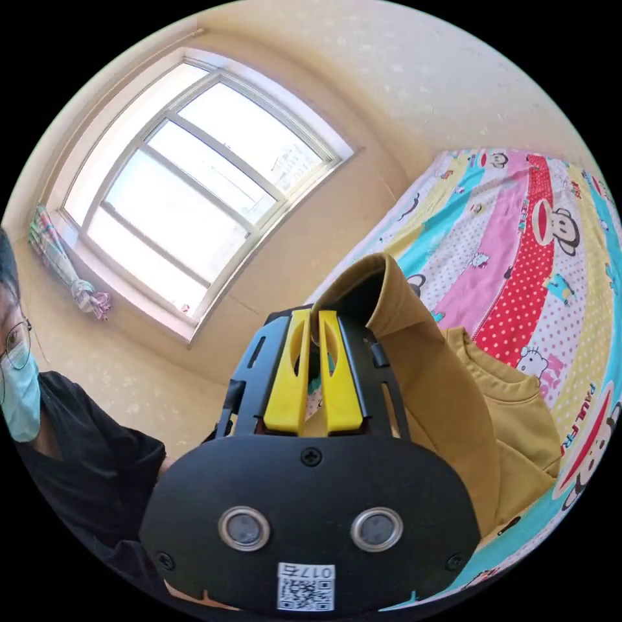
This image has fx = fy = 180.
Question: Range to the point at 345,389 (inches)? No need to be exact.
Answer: 3 inches.

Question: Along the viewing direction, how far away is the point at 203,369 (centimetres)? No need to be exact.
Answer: 114 centimetres.

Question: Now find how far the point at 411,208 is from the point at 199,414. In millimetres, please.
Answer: 1541 millimetres.

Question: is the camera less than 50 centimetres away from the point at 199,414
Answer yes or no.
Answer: No.

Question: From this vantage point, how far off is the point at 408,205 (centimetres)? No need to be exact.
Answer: 54 centimetres.

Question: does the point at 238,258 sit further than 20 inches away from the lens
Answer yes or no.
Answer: Yes.

